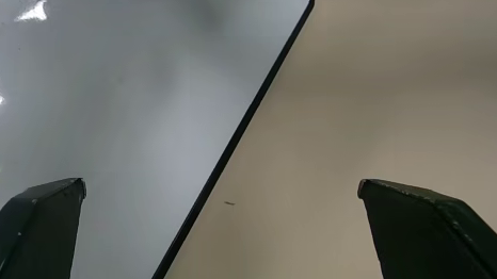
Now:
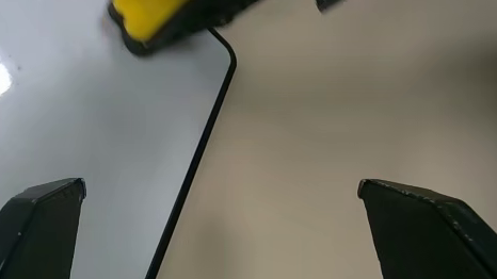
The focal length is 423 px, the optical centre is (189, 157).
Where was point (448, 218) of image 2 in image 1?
on the gripper
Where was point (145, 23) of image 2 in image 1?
moved
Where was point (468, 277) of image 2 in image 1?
on the gripper
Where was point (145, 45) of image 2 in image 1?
moved
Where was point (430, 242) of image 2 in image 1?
on the gripper
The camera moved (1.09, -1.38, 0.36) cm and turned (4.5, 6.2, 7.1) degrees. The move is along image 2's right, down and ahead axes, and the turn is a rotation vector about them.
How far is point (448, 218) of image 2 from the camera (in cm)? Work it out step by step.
Match in image 1: it moves with the camera, so can't triangulate
Depth by eye ≈ 7.2 cm
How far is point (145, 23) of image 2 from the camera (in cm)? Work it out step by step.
Match in image 1: it moved, so can't triangulate
Depth by eye ≈ 19.7 cm
